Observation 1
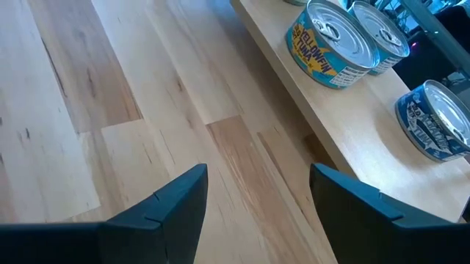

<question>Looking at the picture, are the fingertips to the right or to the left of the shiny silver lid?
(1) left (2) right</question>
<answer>(1) left</answer>
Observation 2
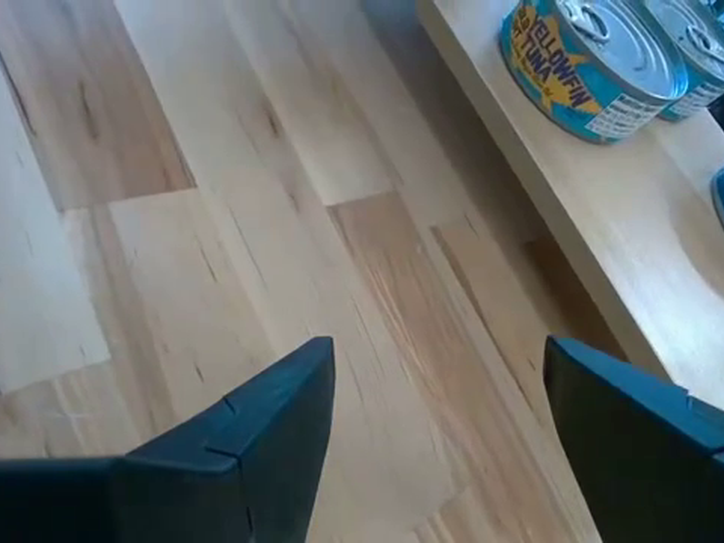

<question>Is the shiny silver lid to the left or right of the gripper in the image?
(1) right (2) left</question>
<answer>(1) right</answer>
